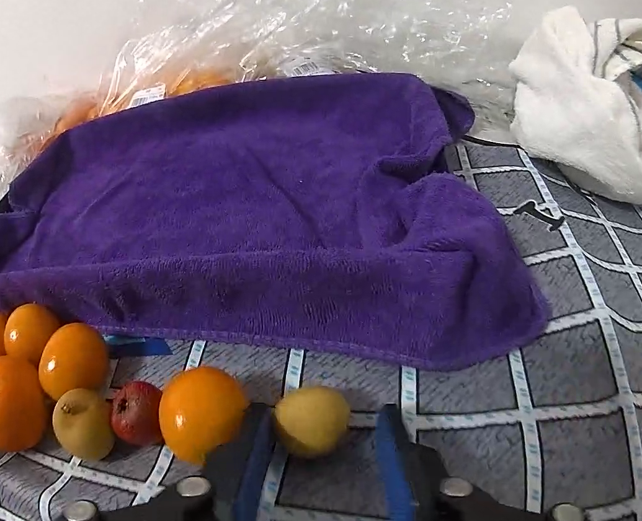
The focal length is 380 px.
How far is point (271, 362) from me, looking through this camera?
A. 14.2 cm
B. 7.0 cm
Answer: A
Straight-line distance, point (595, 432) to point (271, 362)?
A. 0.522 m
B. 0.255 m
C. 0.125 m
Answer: C
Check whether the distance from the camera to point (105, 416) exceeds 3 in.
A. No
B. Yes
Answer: B
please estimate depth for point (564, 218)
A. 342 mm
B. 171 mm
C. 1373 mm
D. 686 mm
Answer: B
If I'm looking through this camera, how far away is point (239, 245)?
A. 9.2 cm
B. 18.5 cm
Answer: B
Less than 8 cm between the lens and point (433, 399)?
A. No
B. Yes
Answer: A
